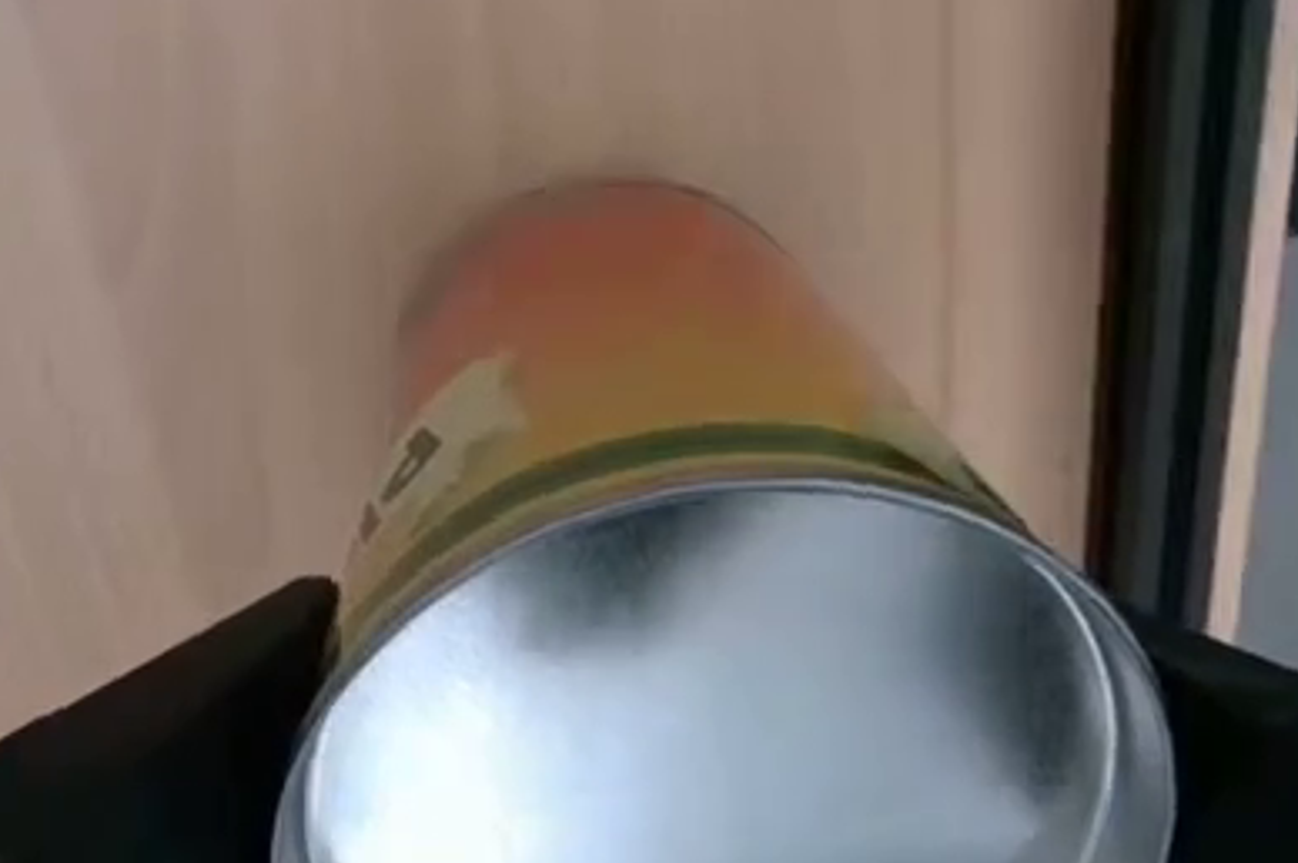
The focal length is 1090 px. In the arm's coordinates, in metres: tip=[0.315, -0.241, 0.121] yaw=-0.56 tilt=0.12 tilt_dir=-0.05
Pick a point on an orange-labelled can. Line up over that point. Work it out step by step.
Orange-labelled can: pixel (717, 643)
Spot straight below the gripper: (695, 615)
Gap right in the image ~ -0.003 m
Gap up in the image ~ 0.009 m, ignoring height (the point only appears below the landing spot because of the viewpoint)
Image right, in the arm's axes = (cos(yaw), sin(yaw)) = (cos(-0.56), sin(-0.56)) = (0.847, -0.531)
Image up, in the arm's axes = (-sin(yaw), cos(yaw)) = (0.531, 0.847)
Move = gap right * image right + gap up * image up = -0.003 * (0.847, -0.531) + 0.009 * (0.531, 0.847) = (0.002, 0.009) m
Goal = tip + move = (0.315, -0.241) + (0.002, 0.009) = (0.317, -0.232) m
Length of the move = sqrt(0.002**2 + 0.009**2) = 0.009 m
Lined up to begin with (within 0.02 m)? 0.009 < 0.02, so yes
